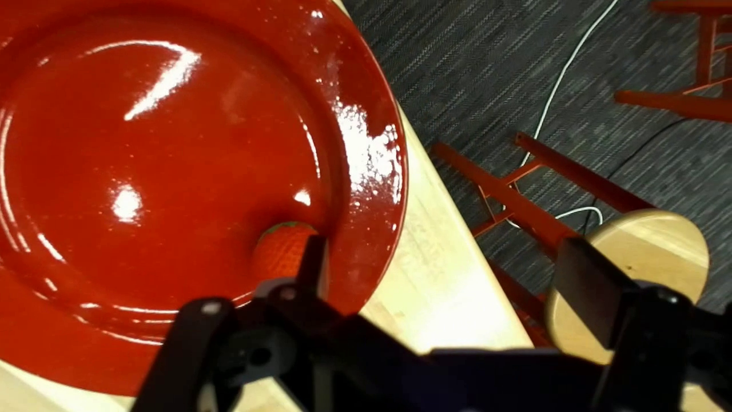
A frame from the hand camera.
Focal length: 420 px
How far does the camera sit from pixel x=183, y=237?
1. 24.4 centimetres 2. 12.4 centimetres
1
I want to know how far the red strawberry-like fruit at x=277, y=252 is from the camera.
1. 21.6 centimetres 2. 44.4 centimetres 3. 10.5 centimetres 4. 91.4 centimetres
1
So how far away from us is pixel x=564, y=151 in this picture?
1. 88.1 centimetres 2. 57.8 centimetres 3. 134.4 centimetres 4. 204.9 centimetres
3
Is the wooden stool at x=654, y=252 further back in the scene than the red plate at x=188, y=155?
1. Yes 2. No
1
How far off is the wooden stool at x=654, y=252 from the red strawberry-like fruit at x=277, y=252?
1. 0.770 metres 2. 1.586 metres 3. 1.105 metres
1
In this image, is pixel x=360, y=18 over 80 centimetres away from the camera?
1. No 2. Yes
2
